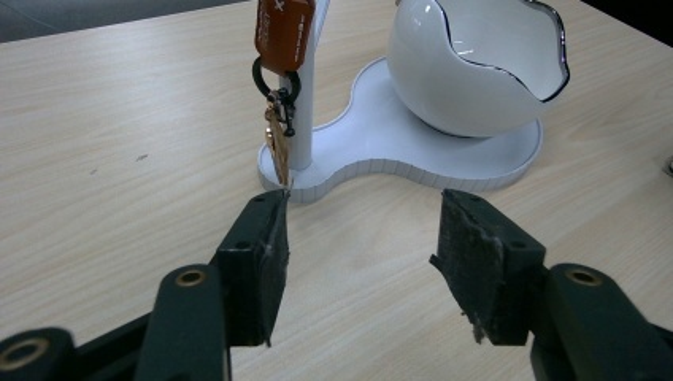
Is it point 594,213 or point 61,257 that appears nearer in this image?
point 61,257

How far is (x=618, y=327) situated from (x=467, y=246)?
0.035 metres

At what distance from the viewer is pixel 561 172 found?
11.28 inches

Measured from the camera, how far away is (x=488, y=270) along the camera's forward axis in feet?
0.254

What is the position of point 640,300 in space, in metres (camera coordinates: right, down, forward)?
(0.196, 0.071, 0.221)

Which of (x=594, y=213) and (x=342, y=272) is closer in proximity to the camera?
(x=342, y=272)

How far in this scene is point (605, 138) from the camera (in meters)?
0.320

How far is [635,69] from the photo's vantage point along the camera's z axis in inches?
15.99

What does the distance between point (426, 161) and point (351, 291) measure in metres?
0.114

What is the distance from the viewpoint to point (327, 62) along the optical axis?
13.77 inches

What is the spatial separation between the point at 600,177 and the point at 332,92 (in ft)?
0.794

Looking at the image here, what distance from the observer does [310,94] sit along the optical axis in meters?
0.200

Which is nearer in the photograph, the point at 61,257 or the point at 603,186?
the point at 61,257

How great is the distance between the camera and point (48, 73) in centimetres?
30.0

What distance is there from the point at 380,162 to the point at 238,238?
0.628ft

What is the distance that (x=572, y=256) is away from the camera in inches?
9.32

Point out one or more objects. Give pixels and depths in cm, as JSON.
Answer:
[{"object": "brass key", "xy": [278, 146], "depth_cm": 19.5}, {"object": "orange tag", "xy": [283, 30], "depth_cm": 14.4}]

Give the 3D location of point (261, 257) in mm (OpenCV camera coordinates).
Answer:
(-16, 15, 75)
